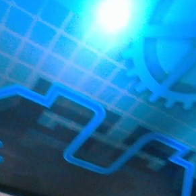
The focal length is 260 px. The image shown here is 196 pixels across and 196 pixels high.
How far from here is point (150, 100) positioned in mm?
486

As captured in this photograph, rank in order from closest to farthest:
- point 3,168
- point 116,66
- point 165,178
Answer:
point 116,66, point 3,168, point 165,178

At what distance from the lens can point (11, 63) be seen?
0.388 m

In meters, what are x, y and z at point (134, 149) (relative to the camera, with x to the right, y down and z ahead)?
(0.074, 0.106, 0.554)

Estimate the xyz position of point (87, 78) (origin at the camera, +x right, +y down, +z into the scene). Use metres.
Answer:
(-0.018, -0.031, 0.432)

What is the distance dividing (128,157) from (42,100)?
0.775 ft

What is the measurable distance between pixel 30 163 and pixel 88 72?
237 mm

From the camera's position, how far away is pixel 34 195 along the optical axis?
0.588 metres

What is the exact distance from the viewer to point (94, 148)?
0.531 meters

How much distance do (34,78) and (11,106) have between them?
2.69 inches

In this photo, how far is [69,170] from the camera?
55.9cm

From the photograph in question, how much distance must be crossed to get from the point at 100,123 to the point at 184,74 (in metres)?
0.165

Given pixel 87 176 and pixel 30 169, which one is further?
pixel 87 176

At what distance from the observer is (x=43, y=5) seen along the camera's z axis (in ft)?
1.154

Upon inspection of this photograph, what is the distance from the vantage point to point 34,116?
455mm

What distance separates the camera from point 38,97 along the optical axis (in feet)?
1.423

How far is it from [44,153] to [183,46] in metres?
0.312

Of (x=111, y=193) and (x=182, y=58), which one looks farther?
(x=111, y=193)

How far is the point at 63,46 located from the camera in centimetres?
39.2

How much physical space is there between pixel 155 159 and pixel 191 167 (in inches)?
3.89

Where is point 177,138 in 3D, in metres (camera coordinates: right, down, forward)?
(0.159, 0.083, 0.559)

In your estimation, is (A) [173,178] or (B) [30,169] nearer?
(B) [30,169]

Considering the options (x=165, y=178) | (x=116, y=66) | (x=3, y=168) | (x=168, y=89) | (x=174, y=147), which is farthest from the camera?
(x=165, y=178)
